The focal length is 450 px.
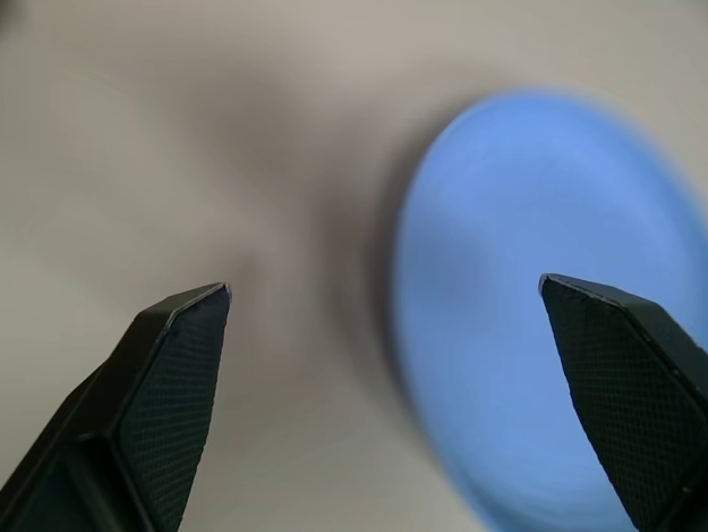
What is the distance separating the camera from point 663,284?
0.243 meters

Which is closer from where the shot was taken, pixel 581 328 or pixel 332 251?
pixel 581 328

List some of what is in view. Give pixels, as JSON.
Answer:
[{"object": "blue plate", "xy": [498, 289]}]

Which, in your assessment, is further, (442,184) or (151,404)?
(442,184)

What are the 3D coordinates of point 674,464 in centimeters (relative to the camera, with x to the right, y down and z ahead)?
(4.5, 2.8, 6.3)

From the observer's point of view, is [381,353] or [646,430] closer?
[646,430]

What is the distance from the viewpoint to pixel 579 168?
0.229m

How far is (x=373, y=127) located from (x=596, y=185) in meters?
0.128

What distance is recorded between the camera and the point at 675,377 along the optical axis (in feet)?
0.206

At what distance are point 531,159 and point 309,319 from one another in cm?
13.4

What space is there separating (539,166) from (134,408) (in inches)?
8.14

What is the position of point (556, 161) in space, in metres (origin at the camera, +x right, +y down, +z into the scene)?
(0.100, -0.051, 0.221)

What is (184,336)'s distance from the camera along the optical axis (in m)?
0.075

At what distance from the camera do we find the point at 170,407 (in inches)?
2.72

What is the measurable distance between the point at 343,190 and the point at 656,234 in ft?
0.612

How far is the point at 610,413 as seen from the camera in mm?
78

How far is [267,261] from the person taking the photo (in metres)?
0.155

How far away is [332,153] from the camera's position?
0.579 feet
